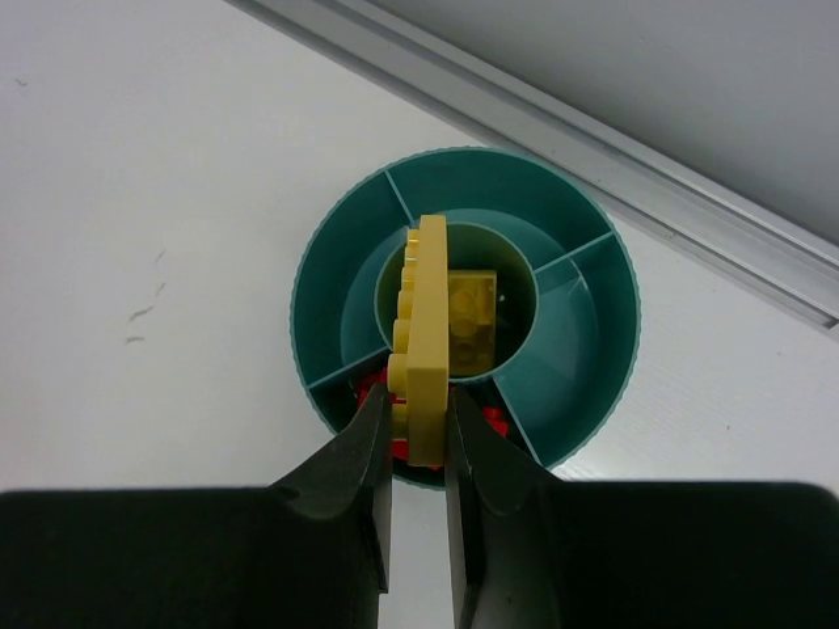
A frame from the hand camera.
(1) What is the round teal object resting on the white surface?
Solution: It is a round container divided into several compartments, with a circular one in the centre.
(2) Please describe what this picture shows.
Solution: A black gripper holds a yellow toy brick above a teal divided container that has another yellow brick in its central compartment and red pieces in an outer one, all on a white surface.
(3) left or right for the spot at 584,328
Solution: Easy: right.
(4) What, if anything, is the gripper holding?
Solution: A yellow toy building brick
